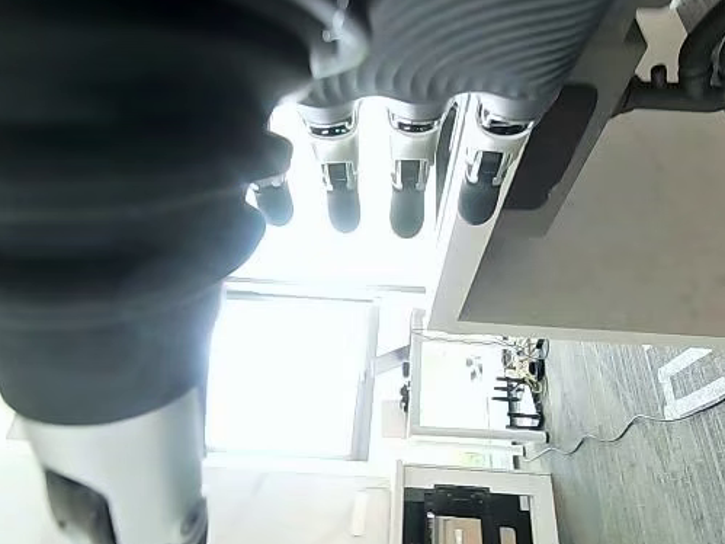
> Depth estimate for the surface at (686, 441), please. Use a full sentence.
From where the picture was taken, the surface at (686, 441) is about 117.6 centimetres away.
> camera to the surface at (654, 512) distance pls
Use a full sentence.
Seen from the camera, the surface at (654, 512) lies at a depth of 129.1 centimetres.
> Does the surface at (657, 88) appear closer to the camera than the surface at (111, 522) in this picture? (Y/N)
N
> Where along the depth axis is the surface at (275, 168), counting from the camera? Use a full sentence.
Looking through the camera, the surface at (275, 168) is about 6.1 centimetres away.
> What distance is the surface at (669, 351) from the camera at? Use a full sentence.
The surface at (669, 351) appears at a camera distance of 127.9 centimetres.
